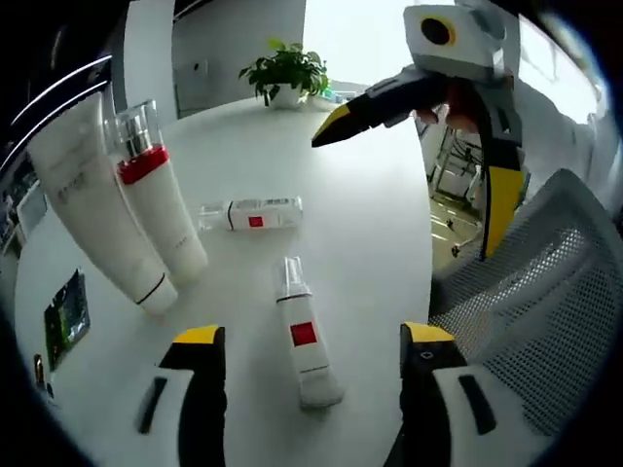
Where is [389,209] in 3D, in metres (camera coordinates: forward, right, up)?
(0.274, 0.105, 0.034)

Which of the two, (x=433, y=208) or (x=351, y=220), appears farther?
(x=433, y=208)

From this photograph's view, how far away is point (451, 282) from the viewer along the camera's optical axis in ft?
0.57

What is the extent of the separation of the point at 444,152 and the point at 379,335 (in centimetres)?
206.3

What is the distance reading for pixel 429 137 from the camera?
5.349ft

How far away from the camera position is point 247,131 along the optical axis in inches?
20.48

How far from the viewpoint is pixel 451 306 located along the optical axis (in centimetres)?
16.6

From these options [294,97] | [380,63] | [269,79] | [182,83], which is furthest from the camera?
[182,83]

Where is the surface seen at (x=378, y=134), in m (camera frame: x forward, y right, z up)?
(0.561, 0.195, 0.305)

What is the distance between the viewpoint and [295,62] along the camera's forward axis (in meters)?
0.64

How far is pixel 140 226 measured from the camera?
0.354ft

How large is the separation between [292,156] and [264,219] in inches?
8.51

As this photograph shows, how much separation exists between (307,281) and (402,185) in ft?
0.83

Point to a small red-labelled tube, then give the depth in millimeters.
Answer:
(302,332), 123 millimeters

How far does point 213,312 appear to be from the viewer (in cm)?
15.3

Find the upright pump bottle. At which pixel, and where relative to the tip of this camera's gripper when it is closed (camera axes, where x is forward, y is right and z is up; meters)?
[160, 198], offset (-0.014, -0.104, 0.074)

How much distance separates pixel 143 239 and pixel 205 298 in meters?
0.08

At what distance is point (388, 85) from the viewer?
0.14m

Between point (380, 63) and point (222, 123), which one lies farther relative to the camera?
point (380, 63)
